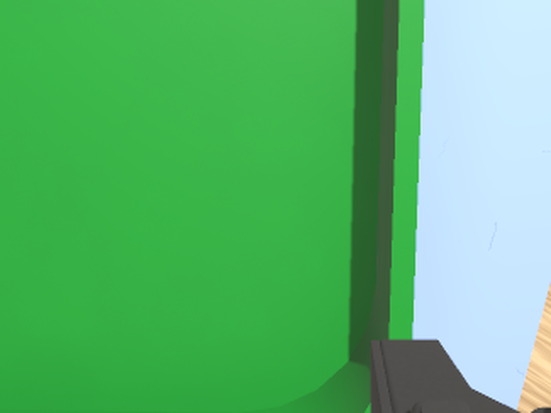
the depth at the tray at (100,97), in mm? 231 mm.
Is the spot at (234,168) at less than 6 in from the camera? No.
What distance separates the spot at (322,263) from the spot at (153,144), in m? 0.078 m.
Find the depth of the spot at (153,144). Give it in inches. 9.2 in.
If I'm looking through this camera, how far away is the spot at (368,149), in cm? 23.0 cm.
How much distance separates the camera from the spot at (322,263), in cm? 24.2 cm.
